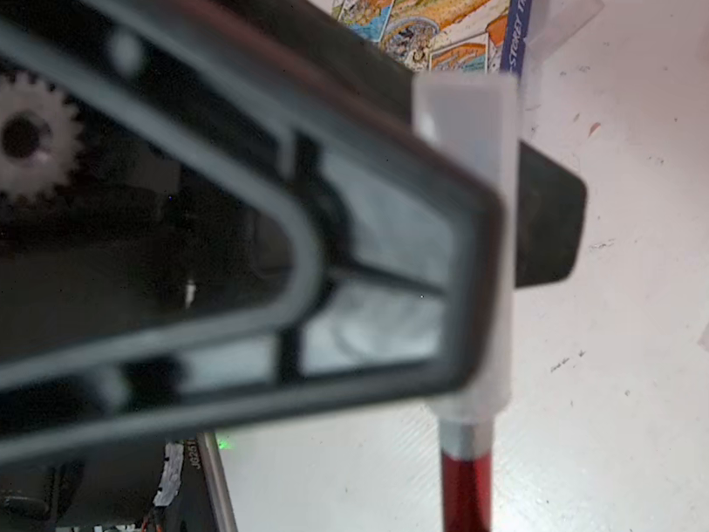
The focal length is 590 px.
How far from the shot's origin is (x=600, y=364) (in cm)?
24.3

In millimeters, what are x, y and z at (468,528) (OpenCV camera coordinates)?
(19, 40, 95)

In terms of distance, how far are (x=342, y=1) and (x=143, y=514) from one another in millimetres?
331

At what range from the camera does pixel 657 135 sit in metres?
0.252

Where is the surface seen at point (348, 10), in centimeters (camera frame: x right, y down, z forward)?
(-0.2, -15.7, 38.7)

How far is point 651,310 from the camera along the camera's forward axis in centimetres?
23.3

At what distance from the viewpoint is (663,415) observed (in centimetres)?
21.9

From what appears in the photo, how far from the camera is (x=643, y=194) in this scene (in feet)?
0.819

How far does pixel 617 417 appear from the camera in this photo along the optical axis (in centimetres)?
23.2

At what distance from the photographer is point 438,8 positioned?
0.343 m

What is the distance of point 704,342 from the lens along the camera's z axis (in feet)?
0.691

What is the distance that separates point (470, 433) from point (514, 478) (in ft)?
0.615

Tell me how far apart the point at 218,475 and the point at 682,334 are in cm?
29.6

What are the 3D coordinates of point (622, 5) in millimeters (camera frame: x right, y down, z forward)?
(142, -129, 285)

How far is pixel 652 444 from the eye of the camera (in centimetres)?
21.9
